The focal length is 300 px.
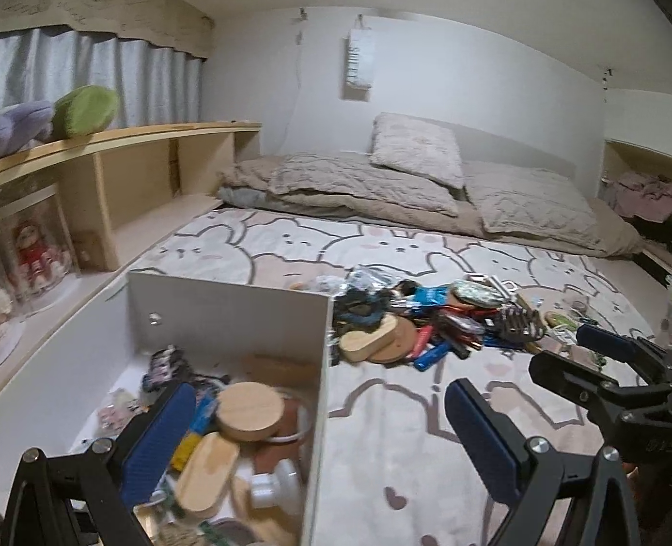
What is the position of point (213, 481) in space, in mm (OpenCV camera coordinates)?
(-99, 171, 186)

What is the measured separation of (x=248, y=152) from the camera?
1.329 meters

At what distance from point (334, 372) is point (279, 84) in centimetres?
133.5

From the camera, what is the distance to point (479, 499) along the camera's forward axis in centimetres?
20.9

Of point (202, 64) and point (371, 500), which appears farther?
point (202, 64)

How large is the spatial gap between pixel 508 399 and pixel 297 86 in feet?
4.638

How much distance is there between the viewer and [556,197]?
1006mm

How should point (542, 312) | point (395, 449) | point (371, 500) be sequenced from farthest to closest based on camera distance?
point (542, 312) → point (395, 449) → point (371, 500)

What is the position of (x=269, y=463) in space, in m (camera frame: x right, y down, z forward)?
(-0.060, 0.175, 0.229)

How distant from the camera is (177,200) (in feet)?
3.267

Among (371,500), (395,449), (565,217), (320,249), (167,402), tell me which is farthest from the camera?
(565,217)

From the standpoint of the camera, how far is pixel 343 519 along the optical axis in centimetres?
19.2

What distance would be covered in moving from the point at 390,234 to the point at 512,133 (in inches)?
38.66

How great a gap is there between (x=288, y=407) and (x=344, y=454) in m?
0.077

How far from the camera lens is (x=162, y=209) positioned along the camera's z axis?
0.897m

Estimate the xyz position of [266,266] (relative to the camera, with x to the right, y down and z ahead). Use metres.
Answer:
(-0.151, -0.016, 0.636)

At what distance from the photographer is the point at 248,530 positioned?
0.500 feet

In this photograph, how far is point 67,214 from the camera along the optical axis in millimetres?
407

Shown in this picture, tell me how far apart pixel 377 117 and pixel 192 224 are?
950 millimetres

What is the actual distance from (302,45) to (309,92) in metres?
0.256

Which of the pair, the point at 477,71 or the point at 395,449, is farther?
the point at 477,71

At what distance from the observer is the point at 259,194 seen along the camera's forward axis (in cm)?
97.1

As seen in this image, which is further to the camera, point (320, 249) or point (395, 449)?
point (320, 249)
